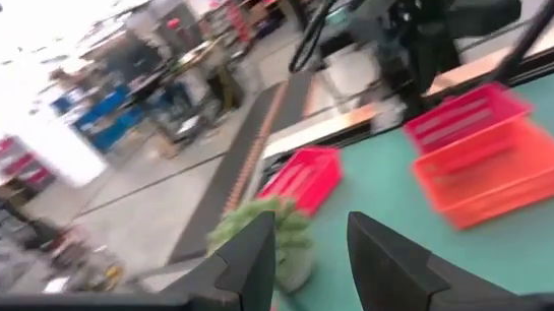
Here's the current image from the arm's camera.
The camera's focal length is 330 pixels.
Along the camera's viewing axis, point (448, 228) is 16.7 in out.
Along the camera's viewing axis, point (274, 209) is 18.3 in out.
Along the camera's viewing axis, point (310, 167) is 27.8 in out.
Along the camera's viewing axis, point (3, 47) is 161.9 in out.
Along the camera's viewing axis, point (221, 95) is 169.0 in out.
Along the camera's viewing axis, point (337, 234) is 20.7 in out.
